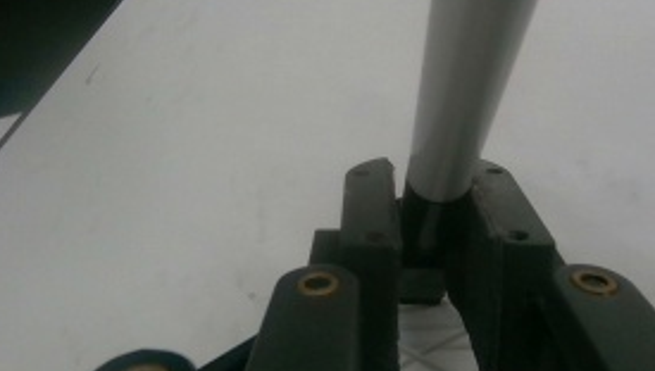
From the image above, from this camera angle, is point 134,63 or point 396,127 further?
point 134,63

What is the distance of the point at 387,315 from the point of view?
0.253 feet

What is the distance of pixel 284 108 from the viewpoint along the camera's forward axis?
16.0 cm

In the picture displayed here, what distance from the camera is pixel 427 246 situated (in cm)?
9.5

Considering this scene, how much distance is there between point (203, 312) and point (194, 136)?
0.06 meters

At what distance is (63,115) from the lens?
21.2 centimetres

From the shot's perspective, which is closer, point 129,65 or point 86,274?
point 86,274

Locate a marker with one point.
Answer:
[475,41]

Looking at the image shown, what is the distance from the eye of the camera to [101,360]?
0.505ft

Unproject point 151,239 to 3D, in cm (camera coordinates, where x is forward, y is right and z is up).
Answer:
(16.3, -5.3, -1.6)

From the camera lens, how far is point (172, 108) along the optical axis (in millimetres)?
183

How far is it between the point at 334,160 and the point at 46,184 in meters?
0.12

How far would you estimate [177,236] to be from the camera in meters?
0.16

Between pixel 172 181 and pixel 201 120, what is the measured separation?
0.02 metres

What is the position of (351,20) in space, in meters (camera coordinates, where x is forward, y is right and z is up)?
(0.162, 0.008, 0.052)

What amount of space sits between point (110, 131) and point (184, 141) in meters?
0.04

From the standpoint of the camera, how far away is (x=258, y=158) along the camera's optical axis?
156mm

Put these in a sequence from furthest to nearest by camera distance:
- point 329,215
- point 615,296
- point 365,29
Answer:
point 365,29, point 329,215, point 615,296
